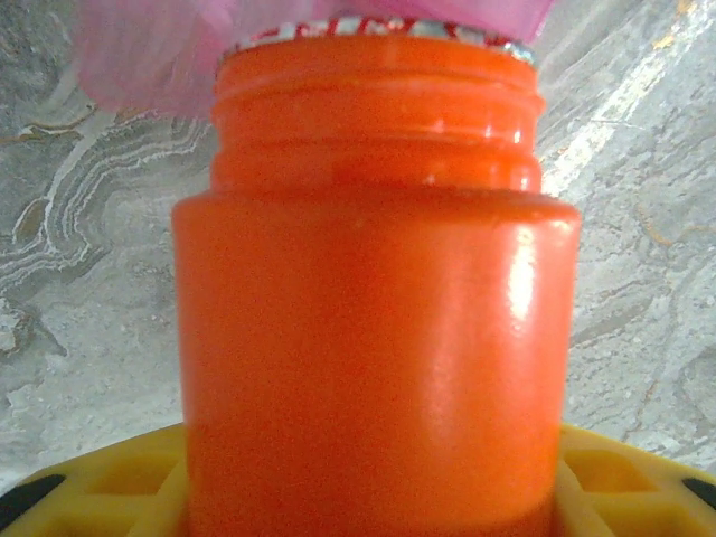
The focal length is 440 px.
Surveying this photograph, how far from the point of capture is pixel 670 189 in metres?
0.115

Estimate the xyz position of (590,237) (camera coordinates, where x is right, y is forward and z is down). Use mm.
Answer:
(62, 120, -9)

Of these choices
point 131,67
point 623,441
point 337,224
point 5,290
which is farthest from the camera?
point 623,441

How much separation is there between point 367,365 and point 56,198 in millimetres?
107

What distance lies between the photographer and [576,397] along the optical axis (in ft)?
0.473

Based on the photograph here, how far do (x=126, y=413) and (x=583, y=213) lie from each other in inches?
6.09

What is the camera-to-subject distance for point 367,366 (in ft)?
0.167

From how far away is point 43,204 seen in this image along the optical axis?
115mm

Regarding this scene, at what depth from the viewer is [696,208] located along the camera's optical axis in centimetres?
11.7

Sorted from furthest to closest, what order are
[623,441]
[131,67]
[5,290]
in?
[623,441], [5,290], [131,67]

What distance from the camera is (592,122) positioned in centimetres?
10.7

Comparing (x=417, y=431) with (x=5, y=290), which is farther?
(x=5, y=290)

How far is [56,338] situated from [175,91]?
0.085 metres

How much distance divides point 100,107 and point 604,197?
12.9 centimetres

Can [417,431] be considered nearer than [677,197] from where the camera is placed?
Yes

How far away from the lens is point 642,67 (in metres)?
0.102

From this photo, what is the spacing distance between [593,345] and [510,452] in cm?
9.5

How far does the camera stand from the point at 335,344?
0.166 ft

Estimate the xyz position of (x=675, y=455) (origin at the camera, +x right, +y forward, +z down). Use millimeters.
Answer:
(112, 156, 67)

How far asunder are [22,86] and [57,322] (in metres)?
0.066

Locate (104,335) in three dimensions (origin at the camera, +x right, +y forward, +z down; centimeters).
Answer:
(-7.9, 13.2, 2.0)

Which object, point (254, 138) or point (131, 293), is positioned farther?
point (131, 293)

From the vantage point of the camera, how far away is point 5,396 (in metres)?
0.142
